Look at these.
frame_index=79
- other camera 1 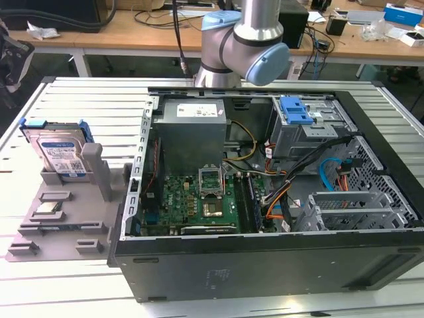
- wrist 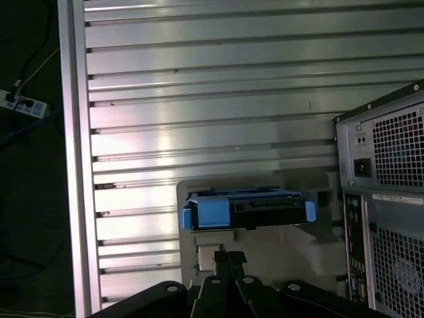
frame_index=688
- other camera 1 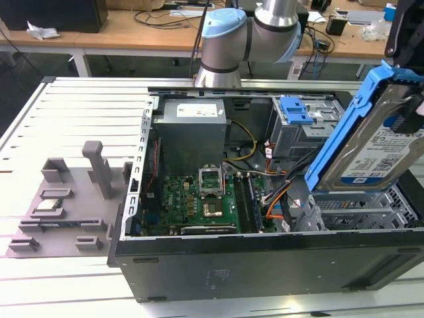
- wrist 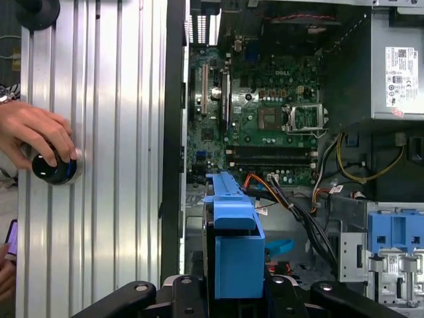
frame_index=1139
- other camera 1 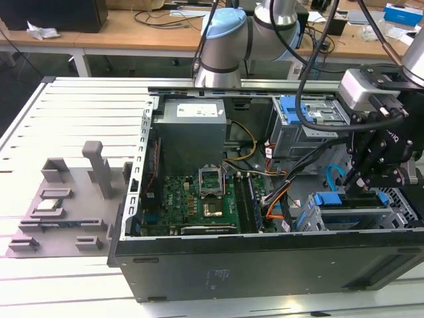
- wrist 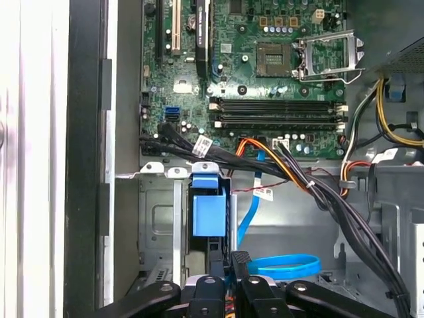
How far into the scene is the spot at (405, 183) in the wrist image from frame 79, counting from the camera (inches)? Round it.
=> 11
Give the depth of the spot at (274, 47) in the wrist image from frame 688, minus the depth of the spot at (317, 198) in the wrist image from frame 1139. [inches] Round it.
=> 6
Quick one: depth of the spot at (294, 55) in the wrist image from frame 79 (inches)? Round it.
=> 15
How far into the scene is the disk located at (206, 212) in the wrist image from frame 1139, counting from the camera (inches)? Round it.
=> 7
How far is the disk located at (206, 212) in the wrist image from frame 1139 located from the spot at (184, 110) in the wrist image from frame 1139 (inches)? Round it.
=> 7
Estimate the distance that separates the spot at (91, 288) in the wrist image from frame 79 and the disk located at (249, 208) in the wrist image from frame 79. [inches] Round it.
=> 11
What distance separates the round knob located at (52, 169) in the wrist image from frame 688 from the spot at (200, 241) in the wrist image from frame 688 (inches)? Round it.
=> 11
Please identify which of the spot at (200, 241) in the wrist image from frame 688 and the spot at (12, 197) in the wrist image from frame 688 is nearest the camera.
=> spot at (200, 241) in the wrist image from frame 688
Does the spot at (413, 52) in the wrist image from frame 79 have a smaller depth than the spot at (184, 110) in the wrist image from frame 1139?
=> No.
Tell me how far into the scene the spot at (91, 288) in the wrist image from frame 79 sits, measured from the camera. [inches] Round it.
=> 14
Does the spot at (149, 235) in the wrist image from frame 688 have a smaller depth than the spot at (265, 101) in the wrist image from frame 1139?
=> No.
